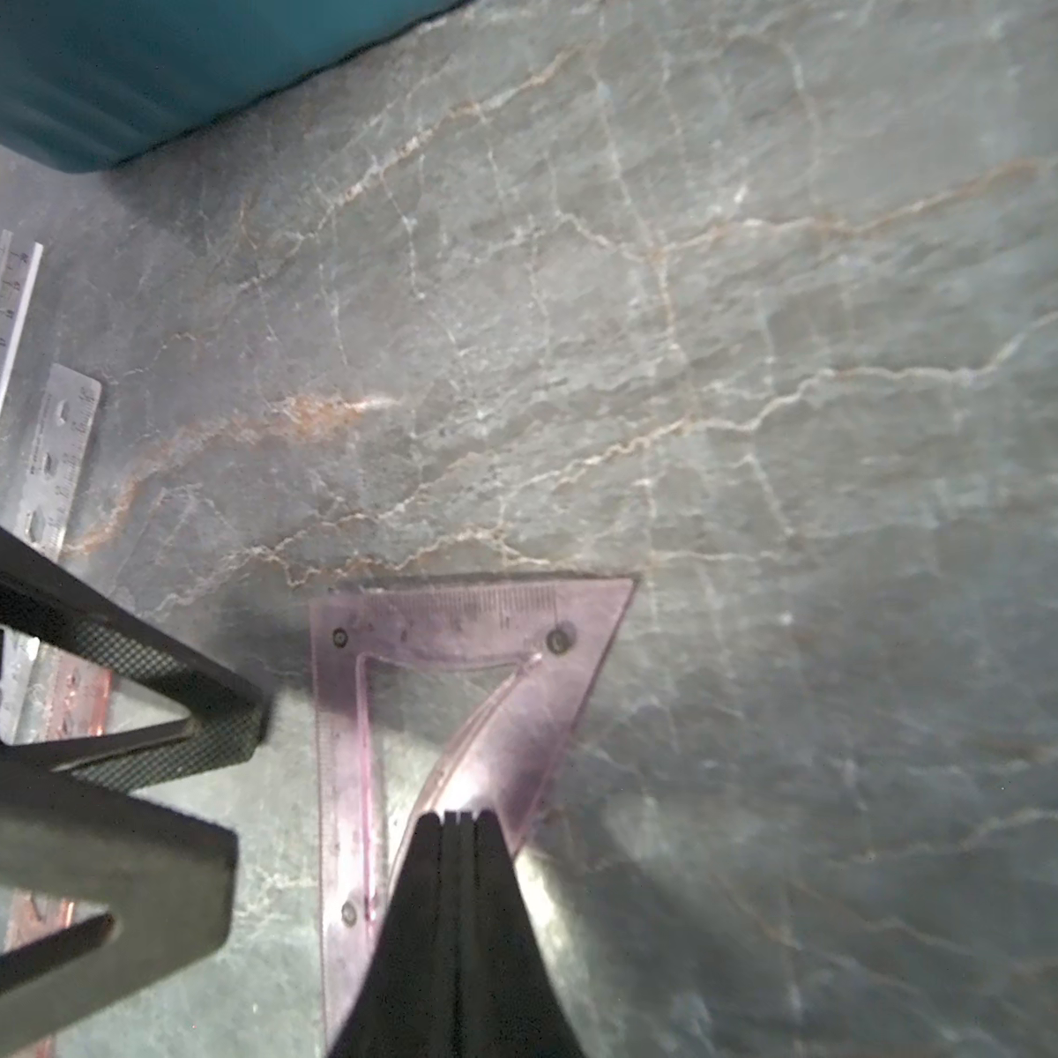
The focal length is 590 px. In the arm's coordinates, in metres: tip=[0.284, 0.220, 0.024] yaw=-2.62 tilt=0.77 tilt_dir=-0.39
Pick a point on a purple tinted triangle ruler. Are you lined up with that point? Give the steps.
Purple tinted triangle ruler: at (540, 626)
Spot straight below the gripper: (493, 823)
Offset right in the picture ≈ 0.010 m
Offset up in the picture ≈ 0.033 m
Picture right, in the arm's axes = (cos(yaw), sin(yaw)) = (cos(-2.62), sin(-2.62)) = (-0.867, -0.498)
Picture up, in the arm's axes = (-sin(yaw), cos(yaw)) = (0.498, -0.867)
Move = offset right * picture right + offset up * picture up = 0.010 * (-0.867, -0.498) + 0.033 * (0.498, -0.867) = (0.008, -0.034) m
New position = tip + move = (0.284, 0.220) + (0.008, -0.034) = (0.292, 0.186) m
Length of the move = sqrt(0.008^2 + (-0.034)^2) = 0.035 m
Lined up (within 0.02 m)? 0.035 >= 0.02, so no
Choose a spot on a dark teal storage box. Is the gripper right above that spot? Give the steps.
Dark teal storage box: at (82, 82)
Spot straight below the gripper: (493, 823)
Offset right in the picture ≈ -0.095 m
Offset up in the picture ≈ 0.155 m
Picture right, in the arm's axes = (cos(yaw), sin(yaw)) = (cos(-2.62), sin(-2.62)) = (-0.867, -0.498)
Picture up, in the arm's axes = (-sin(yaw), cos(yaw)) = (0.498, -0.867)
Move = offset right * picture right + offset up * picture up = -0.095 * (-0.867, -0.498) + 0.155 * (0.498, -0.867) = (0.160, -0.087) m
New position = tip + move = (0.284, 0.220) + (0.160, -0.087) = (0.444, 0.133) m
Length of the move = sqrt(0.160^2 + (-0.087)^2) = 0.182 m
Lined up (within 0.02 m)? 0.182 >= 0.02, so no
